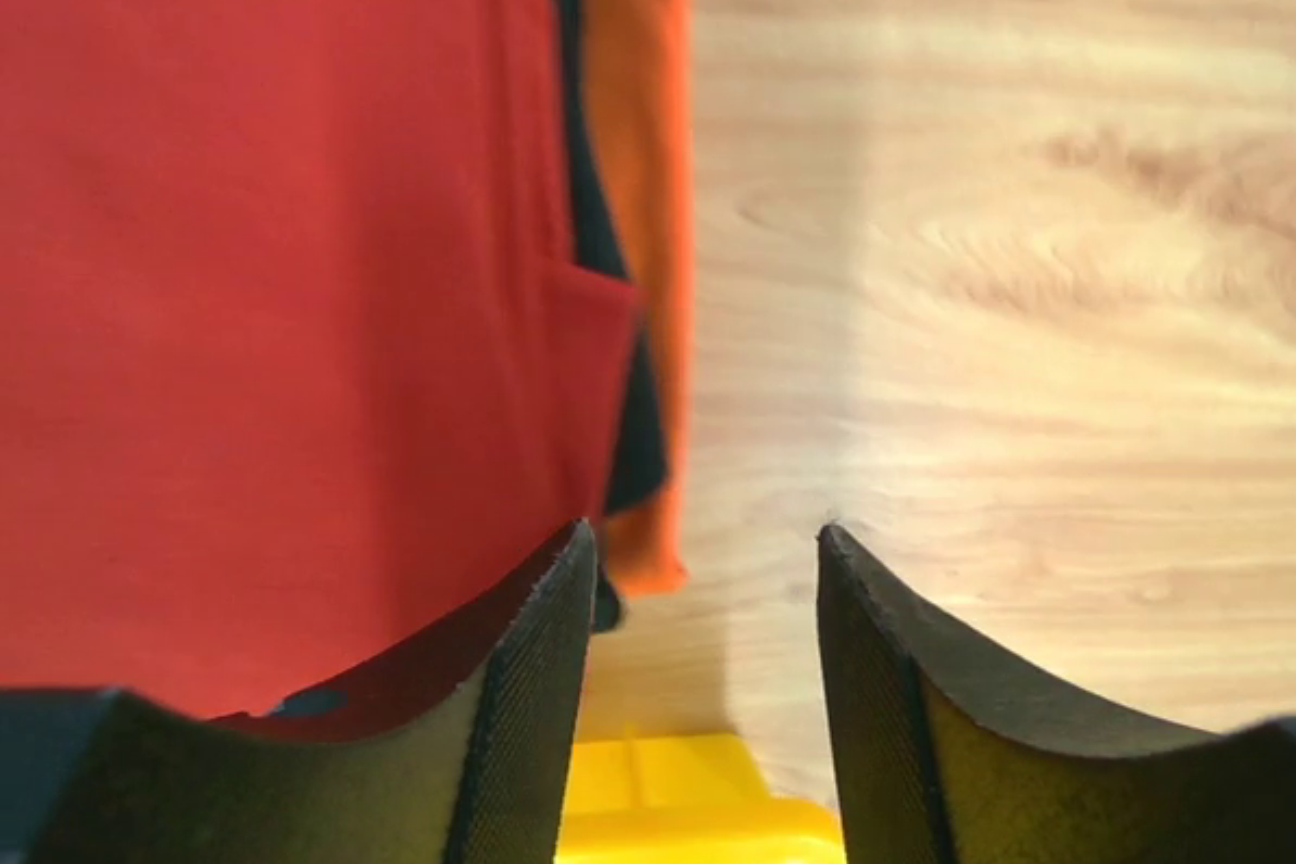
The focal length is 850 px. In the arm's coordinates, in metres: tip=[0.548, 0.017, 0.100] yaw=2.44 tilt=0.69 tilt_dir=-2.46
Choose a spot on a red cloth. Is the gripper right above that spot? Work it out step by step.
Red cloth: pixel (315, 363)
Going straight down, the gripper lands at: (675, 495)
Offset right in the picture ~ -0.076 m
Offset up in the picture ~ 0.030 m
Picture right, in the arm's axes = (cos(yaw), sin(yaw)) = (cos(2.44), sin(2.44)) = (-0.764, 0.645)
Picture up, in the arm's axes = (-sin(yaw), cos(yaw)) = (-0.645, -0.764)
Move = offset right * picture right + offset up * picture up = -0.076 * (-0.764, 0.645) + 0.030 * (-0.645, -0.764) = (0.039, -0.072) m
New position = tip + move = (0.548, 0.017) + (0.039, -0.072) = (0.587, -0.055) m
Distance to move = sqrt(0.039**2 + (-0.072)**2) = 0.082 m
Lined up (within 0.02 m)? 0.082 >= 0.02, so no
